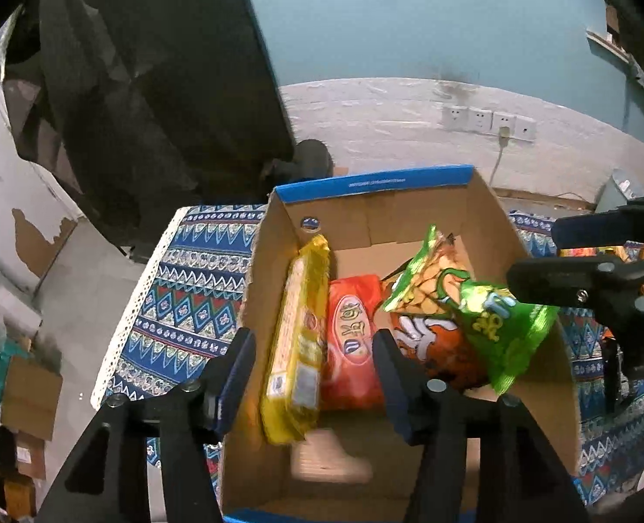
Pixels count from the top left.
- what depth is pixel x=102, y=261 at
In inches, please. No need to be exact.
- around 43 in
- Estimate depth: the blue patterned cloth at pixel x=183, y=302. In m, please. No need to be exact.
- around 0.35 m
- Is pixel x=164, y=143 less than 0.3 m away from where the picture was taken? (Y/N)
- N
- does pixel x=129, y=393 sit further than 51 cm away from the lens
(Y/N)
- N
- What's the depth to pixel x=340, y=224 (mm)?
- around 319 mm
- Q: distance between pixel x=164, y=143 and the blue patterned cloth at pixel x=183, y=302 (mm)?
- around 286 mm
